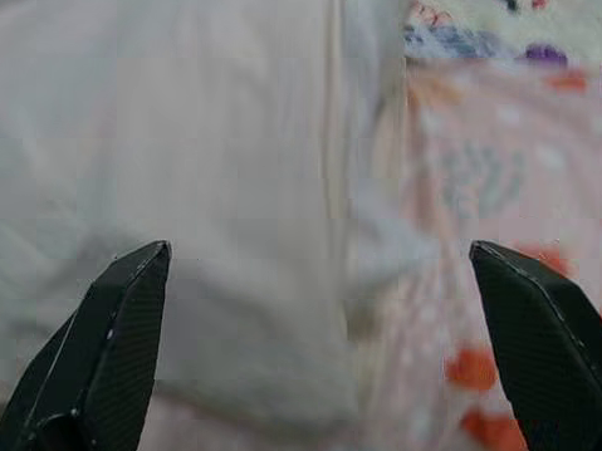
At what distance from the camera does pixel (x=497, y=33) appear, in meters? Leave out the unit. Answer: 0.692
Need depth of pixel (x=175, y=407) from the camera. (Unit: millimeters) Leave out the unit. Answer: 228
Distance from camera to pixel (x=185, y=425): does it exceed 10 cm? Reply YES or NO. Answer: YES
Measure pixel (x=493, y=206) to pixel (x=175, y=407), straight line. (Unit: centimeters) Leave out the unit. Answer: 17.2
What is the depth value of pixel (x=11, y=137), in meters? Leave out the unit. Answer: 0.176
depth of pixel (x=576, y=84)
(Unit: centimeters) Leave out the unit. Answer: 29.7
